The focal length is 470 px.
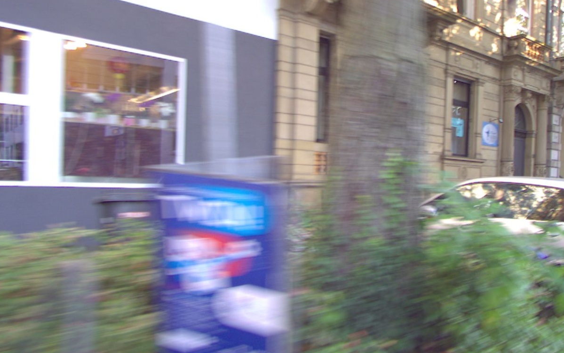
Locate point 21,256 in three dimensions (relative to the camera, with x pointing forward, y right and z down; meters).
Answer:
(3.34, -1.74, 0.52)

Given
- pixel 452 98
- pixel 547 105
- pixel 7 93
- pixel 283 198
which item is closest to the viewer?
pixel 283 198

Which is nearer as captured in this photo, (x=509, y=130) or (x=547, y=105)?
(x=509, y=130)

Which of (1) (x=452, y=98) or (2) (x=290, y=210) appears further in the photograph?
(1) (x=452, y=98)

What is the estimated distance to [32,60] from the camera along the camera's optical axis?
7.14m

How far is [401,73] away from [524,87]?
14.1m

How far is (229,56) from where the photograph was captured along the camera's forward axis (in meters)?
2.18

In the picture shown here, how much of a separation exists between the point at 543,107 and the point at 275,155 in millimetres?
15825

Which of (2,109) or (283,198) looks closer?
(283,198)

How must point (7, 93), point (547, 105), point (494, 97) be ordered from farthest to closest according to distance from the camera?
point (547, 105)
point (494, 97)
point (7, 93)

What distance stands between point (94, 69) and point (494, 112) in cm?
1107

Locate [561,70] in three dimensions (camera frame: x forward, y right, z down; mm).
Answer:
(15519, 9823, -3556)

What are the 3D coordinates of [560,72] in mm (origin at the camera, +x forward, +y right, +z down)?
(15222, 9551, -3429)

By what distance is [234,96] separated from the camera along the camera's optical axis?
215 cm

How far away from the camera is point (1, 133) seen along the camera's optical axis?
7.03 metres

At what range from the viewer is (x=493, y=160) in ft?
45.8

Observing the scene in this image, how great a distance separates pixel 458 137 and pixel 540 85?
11.8 ft

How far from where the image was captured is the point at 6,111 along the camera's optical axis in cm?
703

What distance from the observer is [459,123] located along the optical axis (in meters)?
13.3

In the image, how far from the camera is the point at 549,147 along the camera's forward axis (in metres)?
15.6

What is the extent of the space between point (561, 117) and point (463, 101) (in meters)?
5.23

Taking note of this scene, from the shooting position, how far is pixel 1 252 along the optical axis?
3.68 meters

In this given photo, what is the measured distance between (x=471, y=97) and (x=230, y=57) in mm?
12956
